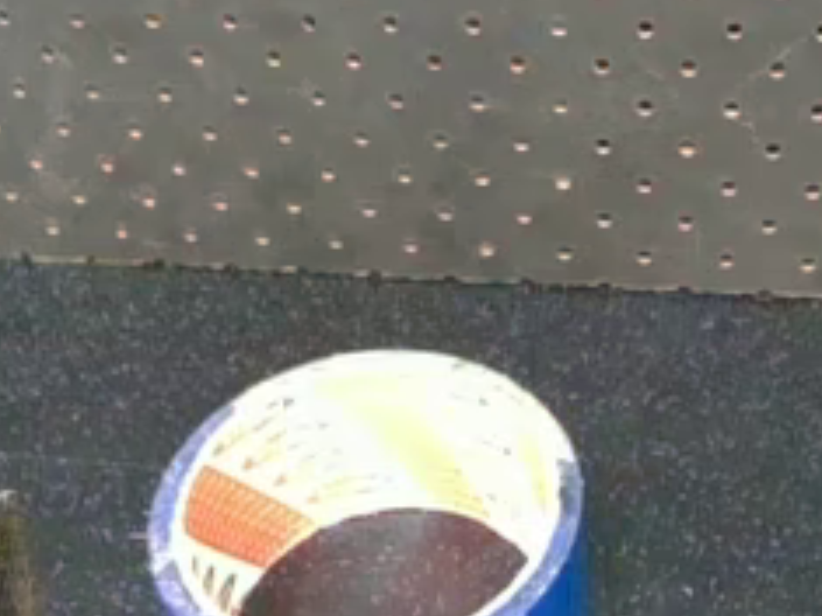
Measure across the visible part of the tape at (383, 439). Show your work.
Physical size ≈ 8.6 cm
Edge pixels: (152, 560), (585, 560)
Size in pixels = 585 − 152 = 433 px
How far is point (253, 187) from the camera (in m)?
0.379
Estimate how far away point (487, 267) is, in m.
0.379
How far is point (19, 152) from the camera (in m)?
0.387
